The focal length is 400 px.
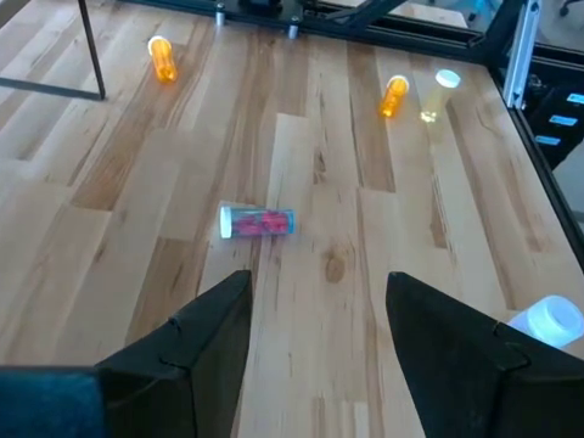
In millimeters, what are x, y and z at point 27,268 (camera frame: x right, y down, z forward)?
(-206, 38, 303)

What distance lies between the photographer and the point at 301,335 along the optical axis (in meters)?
0.306

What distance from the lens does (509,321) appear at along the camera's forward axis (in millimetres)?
341

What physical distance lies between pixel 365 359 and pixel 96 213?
25.7cm

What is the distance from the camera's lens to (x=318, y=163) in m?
0.426

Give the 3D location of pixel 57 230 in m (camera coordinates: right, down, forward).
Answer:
(-0.196, 0.010, 0.327)

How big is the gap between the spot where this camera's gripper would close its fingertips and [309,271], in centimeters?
23.4

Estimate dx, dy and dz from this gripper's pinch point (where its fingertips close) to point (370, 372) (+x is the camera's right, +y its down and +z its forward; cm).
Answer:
(4.9, 9.6, 18.7)

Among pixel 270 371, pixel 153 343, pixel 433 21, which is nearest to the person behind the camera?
pixel 153 343

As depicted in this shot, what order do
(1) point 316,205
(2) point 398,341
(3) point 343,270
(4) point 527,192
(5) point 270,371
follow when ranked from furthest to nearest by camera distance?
1. (4) point 527,192
2. (1) point 316,205
3. (3) point 343,270
4. (5) point 270,371
5. (2) point 398,341

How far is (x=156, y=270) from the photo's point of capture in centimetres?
31.9

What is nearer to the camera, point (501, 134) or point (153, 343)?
point (153, 343)

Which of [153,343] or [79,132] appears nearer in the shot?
[153,343]

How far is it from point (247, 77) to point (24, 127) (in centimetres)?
25.5

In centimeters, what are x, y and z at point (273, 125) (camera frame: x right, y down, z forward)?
(-2.2, -10.7, 45.3)

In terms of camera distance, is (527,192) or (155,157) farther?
(527,192)

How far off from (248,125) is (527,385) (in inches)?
16.54

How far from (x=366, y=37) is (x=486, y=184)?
0.993 ft

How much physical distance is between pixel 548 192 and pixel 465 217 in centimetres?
12.8

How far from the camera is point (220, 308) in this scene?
80mm

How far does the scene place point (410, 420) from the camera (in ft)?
0.919

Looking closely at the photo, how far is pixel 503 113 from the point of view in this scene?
546 millimetres

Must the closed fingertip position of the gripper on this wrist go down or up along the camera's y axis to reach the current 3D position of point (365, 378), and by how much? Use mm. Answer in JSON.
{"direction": "down", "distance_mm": 99}

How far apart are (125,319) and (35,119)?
9.83 inches

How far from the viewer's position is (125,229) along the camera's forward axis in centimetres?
33.9

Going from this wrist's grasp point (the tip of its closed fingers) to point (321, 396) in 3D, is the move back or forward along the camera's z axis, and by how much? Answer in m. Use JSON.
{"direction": "forward", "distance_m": 0.171}

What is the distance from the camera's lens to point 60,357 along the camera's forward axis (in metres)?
0.268
